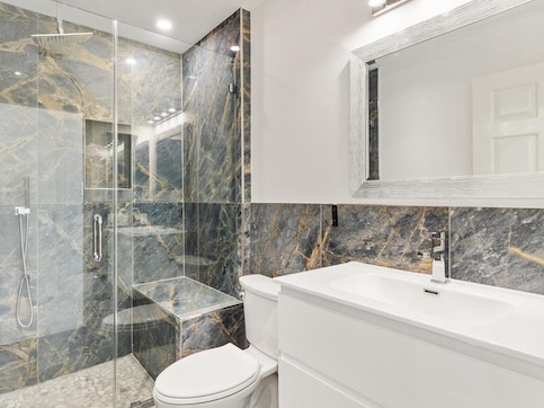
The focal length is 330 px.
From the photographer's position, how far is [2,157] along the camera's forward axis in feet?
6.37

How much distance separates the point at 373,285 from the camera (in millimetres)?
1400

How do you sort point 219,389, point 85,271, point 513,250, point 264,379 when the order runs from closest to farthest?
1. point 513,250
2. point 219,389
3. point 264,379
4. point 85,271

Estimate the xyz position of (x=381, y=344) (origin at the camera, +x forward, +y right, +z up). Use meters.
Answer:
(1.00, 0.33, -0.42)

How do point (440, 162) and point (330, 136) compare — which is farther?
point (330, 136)

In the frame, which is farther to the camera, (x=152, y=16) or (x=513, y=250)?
(x=152, y=16)

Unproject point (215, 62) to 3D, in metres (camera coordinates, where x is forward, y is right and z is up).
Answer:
(2.48, -0.44, 1.09)

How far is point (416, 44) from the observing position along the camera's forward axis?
138 cm

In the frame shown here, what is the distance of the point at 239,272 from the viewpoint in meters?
2.18

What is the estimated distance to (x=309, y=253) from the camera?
1.84m

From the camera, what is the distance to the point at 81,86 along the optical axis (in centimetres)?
217

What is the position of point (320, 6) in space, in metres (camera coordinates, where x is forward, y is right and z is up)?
(1.77, 0.26, 1.07)

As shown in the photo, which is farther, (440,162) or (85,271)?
(85,271)

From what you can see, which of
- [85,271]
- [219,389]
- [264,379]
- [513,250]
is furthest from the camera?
[85,271]

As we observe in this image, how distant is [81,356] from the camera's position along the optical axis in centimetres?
216

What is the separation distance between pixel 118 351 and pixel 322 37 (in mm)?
2334

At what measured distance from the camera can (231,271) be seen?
89.5 inches

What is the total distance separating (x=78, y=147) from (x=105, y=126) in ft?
0.75

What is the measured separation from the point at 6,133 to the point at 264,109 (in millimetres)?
1631

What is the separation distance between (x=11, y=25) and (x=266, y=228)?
6.74 ft

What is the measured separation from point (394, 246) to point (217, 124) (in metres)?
1.60

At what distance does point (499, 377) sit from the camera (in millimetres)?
782

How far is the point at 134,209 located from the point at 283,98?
1.43m
